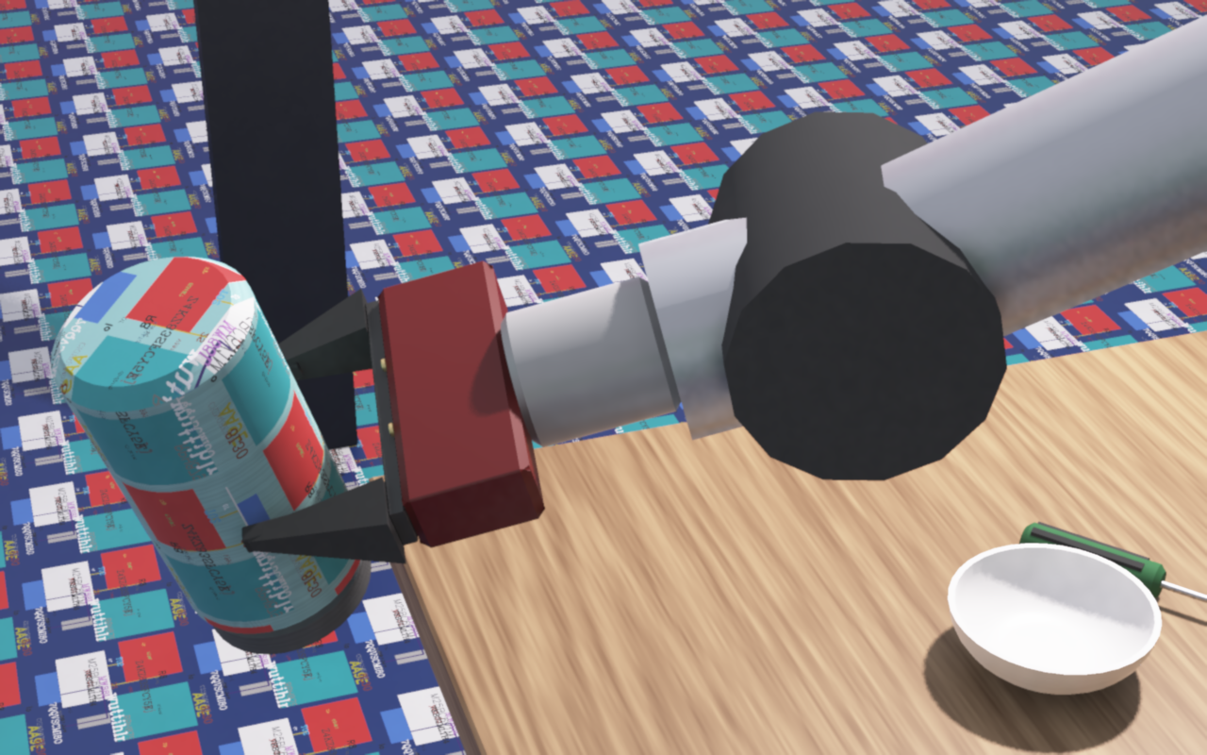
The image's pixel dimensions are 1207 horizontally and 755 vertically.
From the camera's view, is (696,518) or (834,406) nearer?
(834,406)

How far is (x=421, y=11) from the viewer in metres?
3.650

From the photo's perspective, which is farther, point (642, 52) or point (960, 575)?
point (642, 52)

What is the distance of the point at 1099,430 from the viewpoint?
1.167 m

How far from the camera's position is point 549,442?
2.387ft

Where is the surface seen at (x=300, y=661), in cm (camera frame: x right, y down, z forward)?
(-31.8, 29.7, 208.1)

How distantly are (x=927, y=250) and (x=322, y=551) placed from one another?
0.236 m

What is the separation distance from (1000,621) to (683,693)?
171mm

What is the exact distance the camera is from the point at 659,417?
8.163 feet

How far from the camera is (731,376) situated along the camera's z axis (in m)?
0.688

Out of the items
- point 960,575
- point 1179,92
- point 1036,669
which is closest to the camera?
point 1179,92

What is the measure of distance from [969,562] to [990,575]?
1.7 centimetres

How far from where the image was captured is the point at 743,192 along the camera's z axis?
736 millimetres

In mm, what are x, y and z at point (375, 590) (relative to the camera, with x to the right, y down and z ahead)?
(-250, 234, 2184)

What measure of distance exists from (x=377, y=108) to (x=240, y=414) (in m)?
2.648

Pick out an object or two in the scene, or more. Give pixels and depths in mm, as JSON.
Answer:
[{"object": "bowl", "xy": [1053, 617], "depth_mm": 1010}]

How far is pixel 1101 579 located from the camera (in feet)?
3.302

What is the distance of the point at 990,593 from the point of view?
3.317ft
